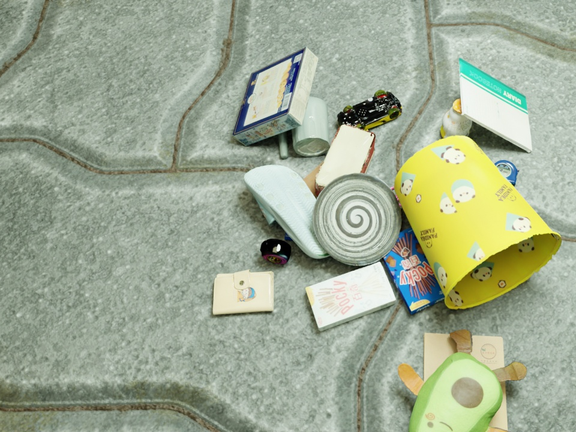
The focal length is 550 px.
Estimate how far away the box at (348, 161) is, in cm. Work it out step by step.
Edges: (350, 126), (319, 192)
Physical size ≈ 15.2 cm
Size in the image = sqrt((350 - 319)^2 + (192 - 126)^2) = 73 px
Depth = focal length * physical size / size in the image = 550 * 15.2 / 73 = 114.5 cm
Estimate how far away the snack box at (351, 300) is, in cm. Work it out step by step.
Edges: (311, 309), (390, 282)
Physical size ≈ 16.0 cm
Size in the image = sqrt((390 - 311)^2 + (309 - 282)^2) = 83 px
Depth = focal length * physical size / size in the image = 550 * 16.0 / 83 = 106.0 cm
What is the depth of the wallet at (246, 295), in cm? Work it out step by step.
Edges: (213, 292), (273, 292)
Physical size ≈ 11.8 cm
Size in the image = 273 - 213 = 60 px
Depth = focal length * physical size / size in the image = 550 * 11.8 / 60 = 108.2 cm
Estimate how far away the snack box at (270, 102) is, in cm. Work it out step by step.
Edges: (309, 49), (239, 142)
Physical size ≈ 25.2 cm
Size in the image = sqrt((309 - 239)^2 + (142 - 49)^2) = 116 px
Depth = focal length * physical size / size in the image = 550 * 25.2 / 116 = 119.5 cm
